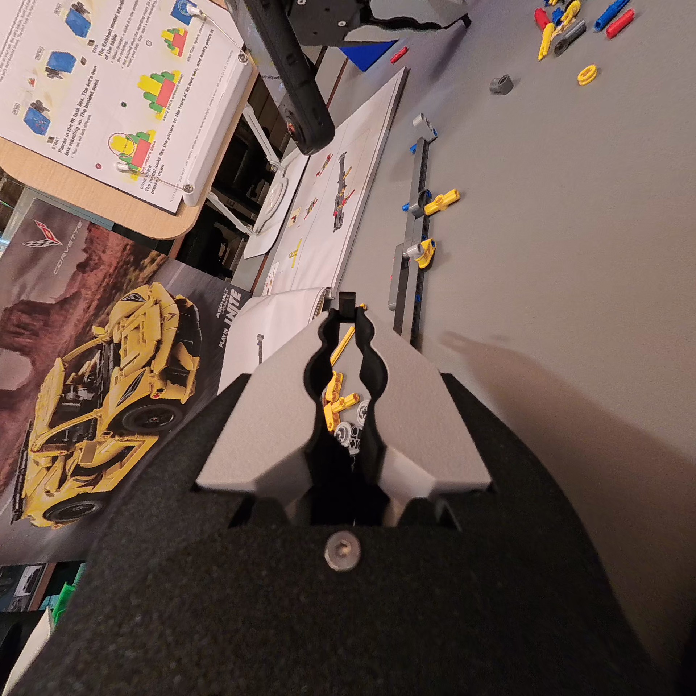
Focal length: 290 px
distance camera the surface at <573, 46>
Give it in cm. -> The surface at <573, 46> sits about 16.9 centimetres away.
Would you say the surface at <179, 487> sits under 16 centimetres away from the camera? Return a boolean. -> true
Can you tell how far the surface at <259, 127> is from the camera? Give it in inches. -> Its depth is about 18.7 inches.
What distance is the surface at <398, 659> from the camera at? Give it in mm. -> Looks like 39 millimetres.
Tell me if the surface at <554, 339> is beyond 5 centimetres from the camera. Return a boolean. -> true
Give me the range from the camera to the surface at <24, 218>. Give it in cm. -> 32.4 centimetres.
